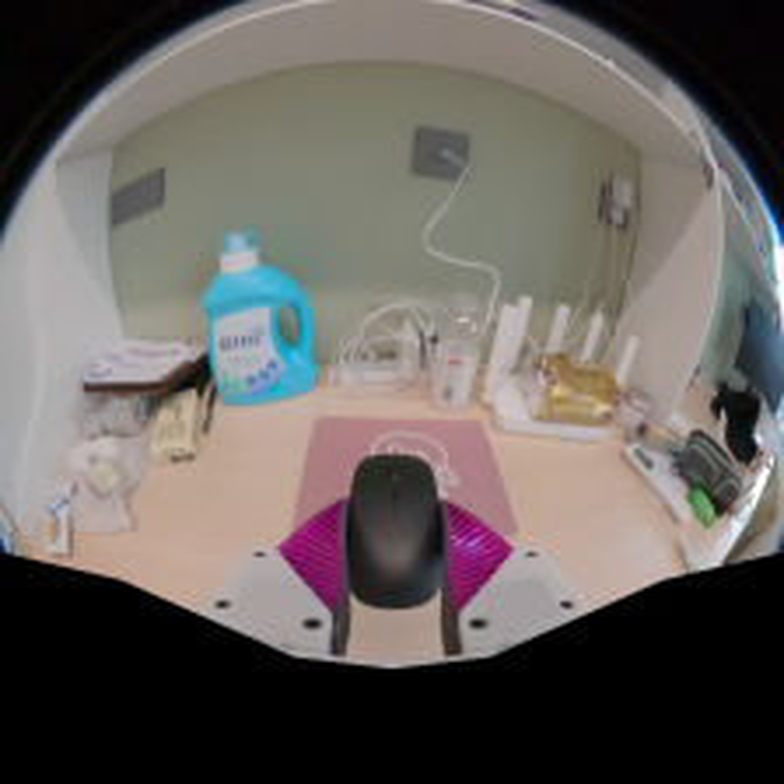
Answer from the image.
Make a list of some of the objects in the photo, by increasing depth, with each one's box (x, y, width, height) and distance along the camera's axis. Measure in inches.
- pink mouse pad: [294, 416, 224, 120], 15.9 in
- gold snack package: [528, 354, 95, 73], 16.5 in
- clear plastic bottle: [430, 294, 53, 119], 17.0 in
- blue detergent bottle: [200, 231, 118, 175], 17.1 in
- white wifi router: [483, 298, 154, 143], 19.4 in
- white power strip: [336, 360, 66, 25], 21.3 in

